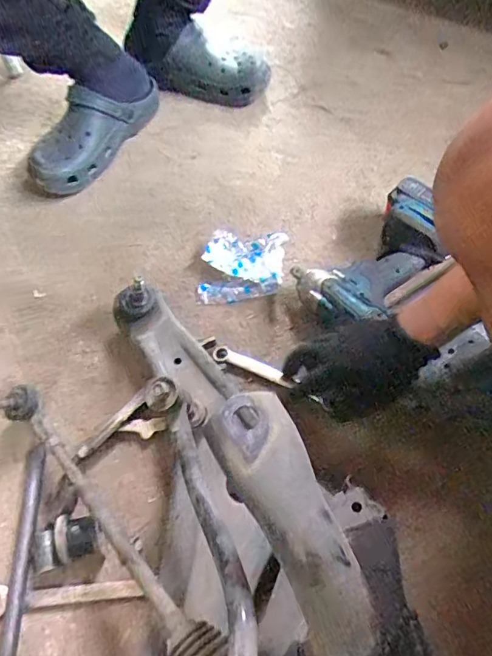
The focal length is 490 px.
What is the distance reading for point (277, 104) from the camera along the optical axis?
2.707 ft

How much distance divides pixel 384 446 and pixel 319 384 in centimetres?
9.8

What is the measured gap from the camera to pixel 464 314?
47.1 cm

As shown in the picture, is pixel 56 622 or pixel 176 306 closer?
pixel 56 622

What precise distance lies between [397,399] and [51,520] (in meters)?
0.393

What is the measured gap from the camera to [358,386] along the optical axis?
1.832ft

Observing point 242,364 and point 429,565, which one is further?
point 242,364

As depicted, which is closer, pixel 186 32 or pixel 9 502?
pixel 9 502

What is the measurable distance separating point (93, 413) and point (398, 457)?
352mm

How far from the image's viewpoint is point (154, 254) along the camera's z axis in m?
0.703

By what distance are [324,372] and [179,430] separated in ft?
0.659

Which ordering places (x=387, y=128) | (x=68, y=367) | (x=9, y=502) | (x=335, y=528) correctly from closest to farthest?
(x=335, y=528) < (x=9, y=502) < (x=68, y=367) < (x=387, y=128)

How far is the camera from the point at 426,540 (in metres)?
0.504

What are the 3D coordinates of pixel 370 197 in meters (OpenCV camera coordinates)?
(0.187, -0.196, 0.732)

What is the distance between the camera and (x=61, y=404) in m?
0.582

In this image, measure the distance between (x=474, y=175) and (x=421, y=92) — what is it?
0.729 metres

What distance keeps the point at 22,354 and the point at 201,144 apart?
1.418 ft

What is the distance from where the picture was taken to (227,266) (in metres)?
0.665

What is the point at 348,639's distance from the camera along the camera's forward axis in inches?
11.73

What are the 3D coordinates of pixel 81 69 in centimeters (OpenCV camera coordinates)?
(-23.8, -37.3, 70.2)

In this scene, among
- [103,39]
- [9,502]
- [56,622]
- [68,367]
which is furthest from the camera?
[103,39]

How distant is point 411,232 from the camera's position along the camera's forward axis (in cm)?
62.5

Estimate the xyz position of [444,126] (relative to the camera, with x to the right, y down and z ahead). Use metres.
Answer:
(0.326, -0.331, 0.801)
